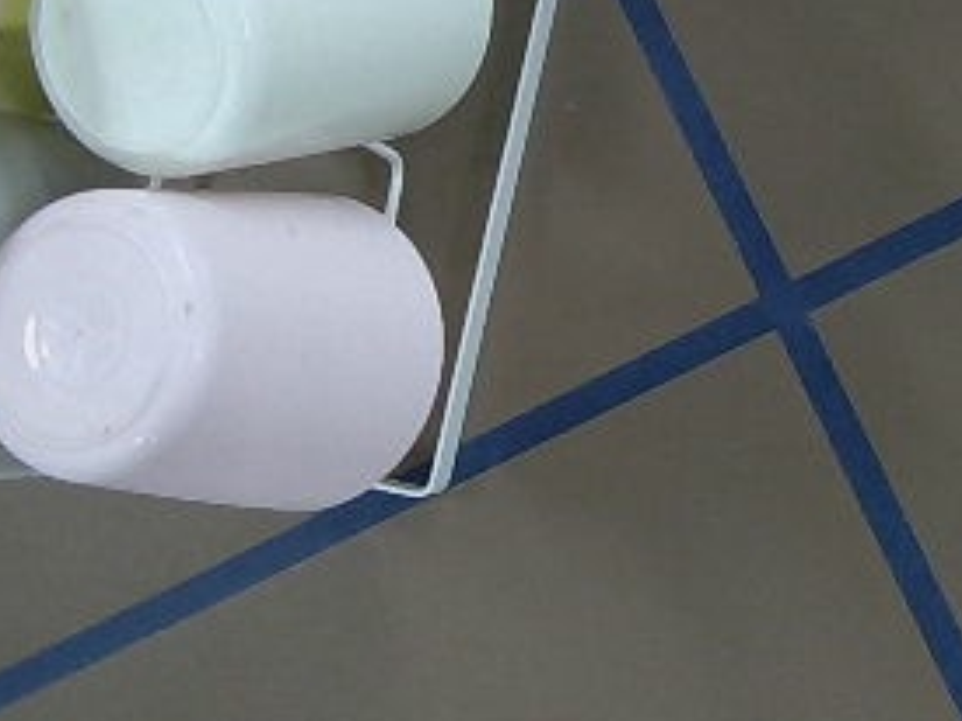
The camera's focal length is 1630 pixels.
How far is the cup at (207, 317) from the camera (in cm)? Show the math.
Real span ~ 6.3 cm
Edges: (203, 499), (211, 195)
Span in the image = sqrt((211 - 203)**2 + (499 - 195)**2) = 304 px
Depth = focal length * real span / span in the image = 1630 * 6.3 / 304 = 33.8 cm
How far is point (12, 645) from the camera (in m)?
0.481
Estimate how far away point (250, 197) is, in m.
0.355
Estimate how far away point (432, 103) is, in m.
0.387
